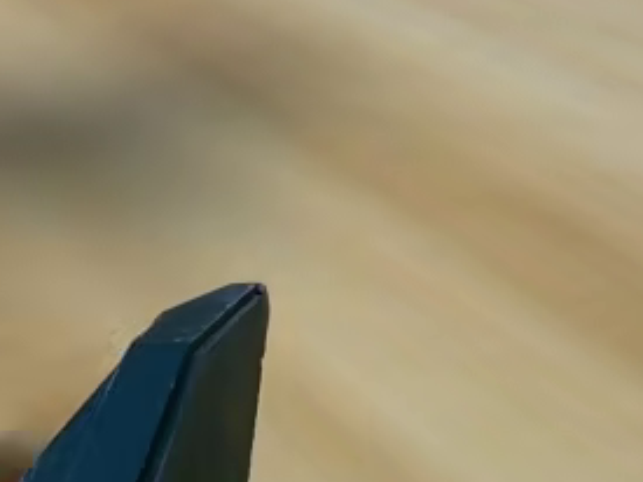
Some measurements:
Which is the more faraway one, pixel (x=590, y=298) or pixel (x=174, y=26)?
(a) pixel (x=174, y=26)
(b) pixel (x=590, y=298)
a
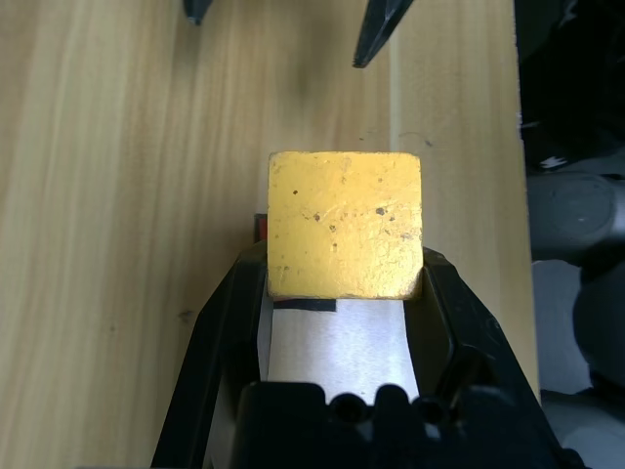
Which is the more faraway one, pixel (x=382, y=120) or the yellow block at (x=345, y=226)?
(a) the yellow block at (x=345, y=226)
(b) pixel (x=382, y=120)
b
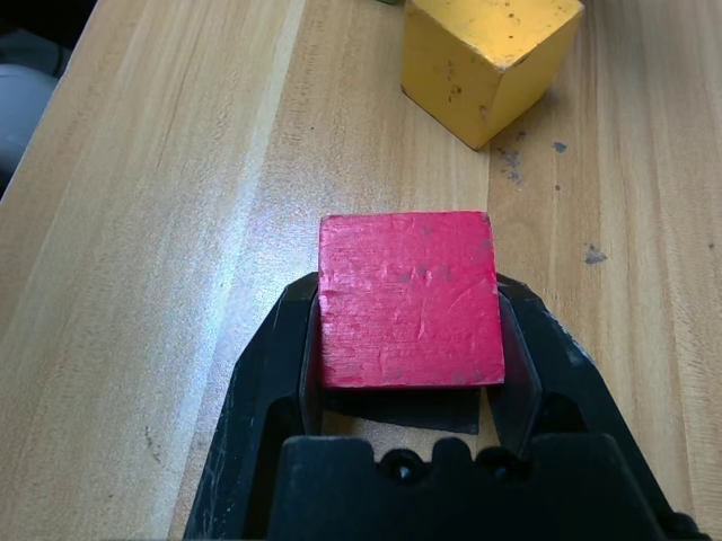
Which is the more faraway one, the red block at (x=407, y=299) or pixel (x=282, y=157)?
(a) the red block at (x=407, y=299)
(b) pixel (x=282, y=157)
b
